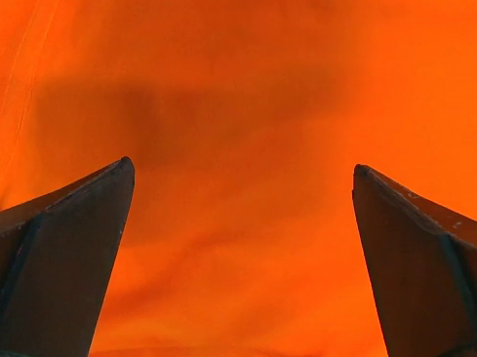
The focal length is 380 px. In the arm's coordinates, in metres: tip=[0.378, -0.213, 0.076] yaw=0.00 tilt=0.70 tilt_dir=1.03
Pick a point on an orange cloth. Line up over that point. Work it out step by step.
Orange cloth: pixel (251, 42)
Going straight down, the gripper lands at: (205, 132)
Error right in the image ≈ 0.024 m
Error up in the image ≈ 0.045 m
Image right, in the arm's axes = (cos(yaw), sin(yaw)) = (cos(0.00), sin(0.00)) = (1.000, 0.000)
Image up, in the arm's axes = (-sin(yaw), cos(yaw)) = (0.000, 1.000)
Move = error right · image right + error up · image up = 0.024 · (1.000, 0.000) + 0.045 · (0.000, 1.000) = (0.024, 0.045) m
New position = tip + move = (0.378, -0.213) + (0.024, 0.045) = (0.402, -0.168) m
Distance to move = √(0.024² + 0.045²) = 0.051 m
Lined up before moving (within 0.02 m)? 0.051 ≥ 0.02, so no
